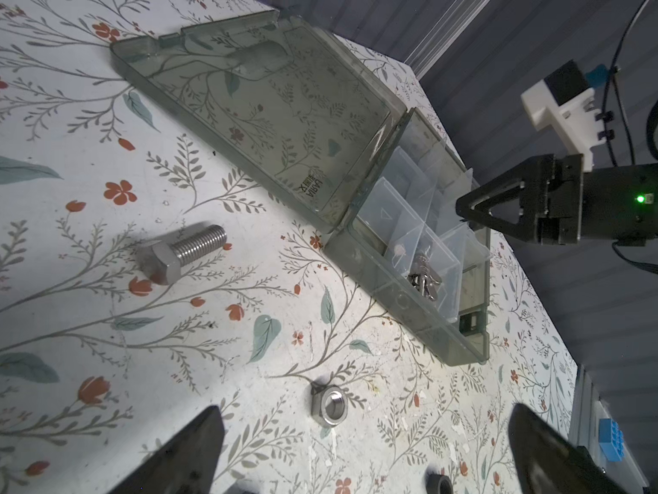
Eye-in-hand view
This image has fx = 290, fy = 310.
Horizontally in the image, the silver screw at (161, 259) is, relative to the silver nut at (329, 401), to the left.
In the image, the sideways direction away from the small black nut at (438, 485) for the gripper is left.
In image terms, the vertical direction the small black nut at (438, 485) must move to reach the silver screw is up.
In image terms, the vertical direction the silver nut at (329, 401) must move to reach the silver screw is up.
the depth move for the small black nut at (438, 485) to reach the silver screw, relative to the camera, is closer
